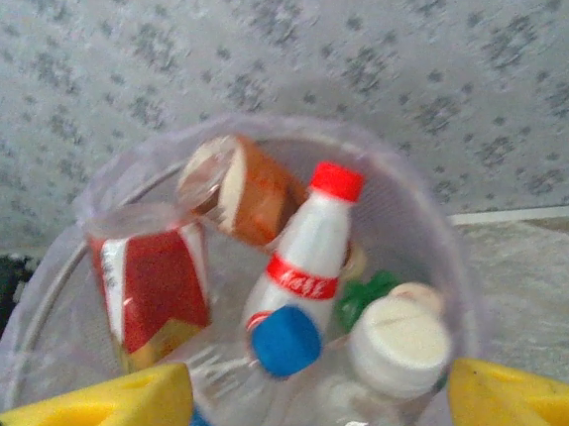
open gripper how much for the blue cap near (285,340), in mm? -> Just about 31 millimetres.
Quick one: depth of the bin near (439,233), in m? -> The bin near (439,233) sits about 0.186 metres away.
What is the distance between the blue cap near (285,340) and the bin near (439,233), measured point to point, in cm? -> It comes to 8.8 centimetres.
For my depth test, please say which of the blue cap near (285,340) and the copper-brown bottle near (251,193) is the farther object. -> The copper-brown bottle is further.
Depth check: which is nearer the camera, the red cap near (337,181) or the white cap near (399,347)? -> the white cap
